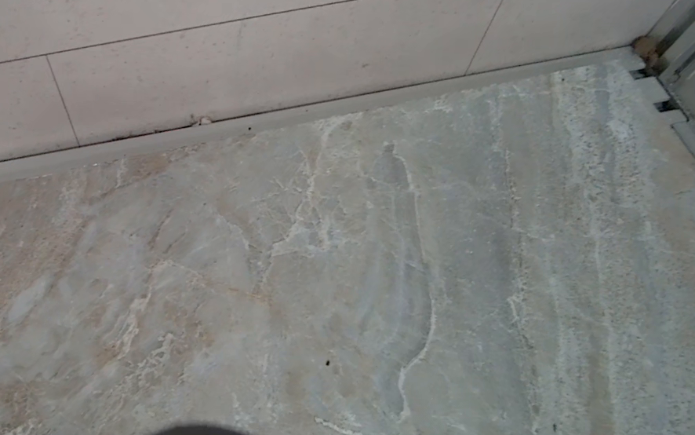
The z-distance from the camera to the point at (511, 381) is 34.3 centimeters.
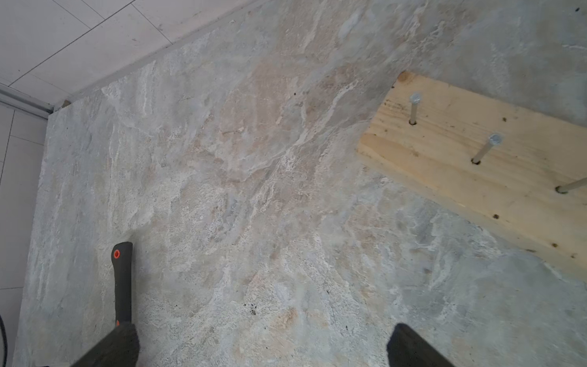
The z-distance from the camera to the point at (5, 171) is 49.8 centimeters.
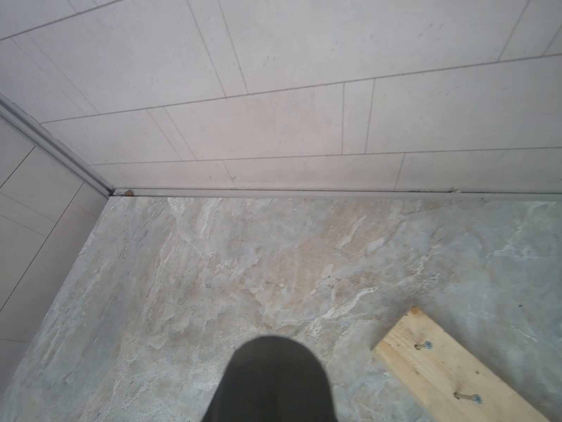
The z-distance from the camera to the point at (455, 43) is 27.5 centimeters.
